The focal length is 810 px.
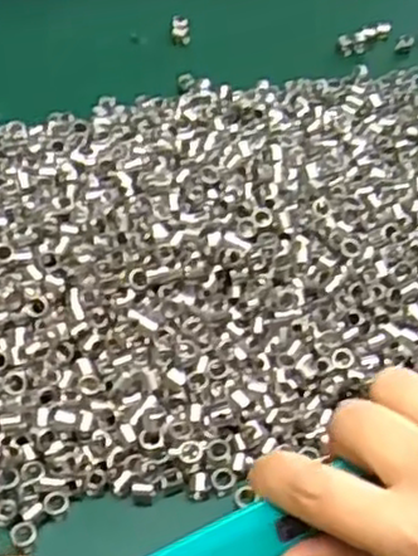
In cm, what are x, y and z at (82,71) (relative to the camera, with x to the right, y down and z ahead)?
(-8.2, -13.5, 57.2)

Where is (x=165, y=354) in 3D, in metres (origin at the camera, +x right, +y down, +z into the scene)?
(-0.020, 0.035, 0.378)

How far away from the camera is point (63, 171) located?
1.497 ft

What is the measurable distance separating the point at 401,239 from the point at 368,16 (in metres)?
0.24

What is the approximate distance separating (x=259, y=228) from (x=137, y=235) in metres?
0.06

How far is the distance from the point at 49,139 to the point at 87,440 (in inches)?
7.95

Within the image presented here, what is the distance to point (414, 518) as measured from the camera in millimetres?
230

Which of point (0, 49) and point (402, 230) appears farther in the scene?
point (0, 49)

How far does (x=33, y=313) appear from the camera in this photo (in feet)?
1.32

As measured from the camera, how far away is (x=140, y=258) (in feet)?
1.32

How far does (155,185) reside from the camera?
1.405ft

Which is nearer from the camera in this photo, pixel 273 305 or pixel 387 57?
pixel 273 305

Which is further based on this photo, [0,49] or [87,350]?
[0,49]

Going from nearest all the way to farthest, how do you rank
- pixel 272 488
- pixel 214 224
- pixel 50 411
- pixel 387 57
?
pixel 272 488, pixel 50 411, pixel 214 224, pixel 387 57

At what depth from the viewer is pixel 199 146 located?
45.2 centimetres

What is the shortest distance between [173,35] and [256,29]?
0.06m

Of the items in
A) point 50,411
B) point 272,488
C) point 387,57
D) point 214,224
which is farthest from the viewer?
point 387,57

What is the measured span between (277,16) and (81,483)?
1.244ft

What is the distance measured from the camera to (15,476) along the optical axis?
355mm

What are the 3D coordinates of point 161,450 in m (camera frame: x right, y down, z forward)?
(-0.021, 0.076, 0.356)

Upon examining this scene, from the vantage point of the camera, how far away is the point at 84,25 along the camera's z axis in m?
0.60

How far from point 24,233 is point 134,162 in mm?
70

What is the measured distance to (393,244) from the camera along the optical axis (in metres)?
0.42
